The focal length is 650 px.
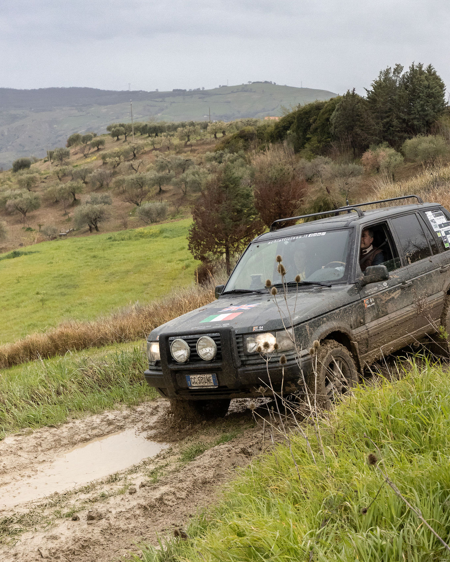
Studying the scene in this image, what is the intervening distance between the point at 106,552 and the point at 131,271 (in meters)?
33.8

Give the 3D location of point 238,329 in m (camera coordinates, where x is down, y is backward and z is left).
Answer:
(0.46, -6.08, -0.13)

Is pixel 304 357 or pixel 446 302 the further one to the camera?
pixel 446 302

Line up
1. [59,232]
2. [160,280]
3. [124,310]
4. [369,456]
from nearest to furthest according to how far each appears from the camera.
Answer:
[369,456]
[124,310]
[160,280]
[59,232]

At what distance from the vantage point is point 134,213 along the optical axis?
6403 centimetres

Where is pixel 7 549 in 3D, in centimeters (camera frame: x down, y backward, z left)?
(209, -511, 169)

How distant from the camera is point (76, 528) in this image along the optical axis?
17.0 ft

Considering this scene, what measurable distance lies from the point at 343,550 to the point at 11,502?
4484 mm

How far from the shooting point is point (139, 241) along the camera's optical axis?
47.6m

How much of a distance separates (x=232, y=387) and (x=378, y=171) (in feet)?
151

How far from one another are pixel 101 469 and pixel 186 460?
118 cm

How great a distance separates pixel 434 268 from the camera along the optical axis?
7758mm

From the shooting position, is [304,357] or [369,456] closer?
[369,456]

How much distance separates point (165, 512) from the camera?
198 inches

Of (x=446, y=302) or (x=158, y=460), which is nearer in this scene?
(x=158, y=460)

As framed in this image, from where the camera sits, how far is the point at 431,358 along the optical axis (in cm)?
771

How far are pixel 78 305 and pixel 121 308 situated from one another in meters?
10.5

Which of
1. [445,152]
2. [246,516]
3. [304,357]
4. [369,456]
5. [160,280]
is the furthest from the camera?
[445,152]

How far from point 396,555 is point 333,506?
2.29ft

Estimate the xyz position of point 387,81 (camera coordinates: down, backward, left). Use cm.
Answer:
(-1839, -5879, -1498)

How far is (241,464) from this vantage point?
5585 millimetres

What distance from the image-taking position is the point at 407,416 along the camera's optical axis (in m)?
4.39

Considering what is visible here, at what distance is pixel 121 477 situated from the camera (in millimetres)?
6261
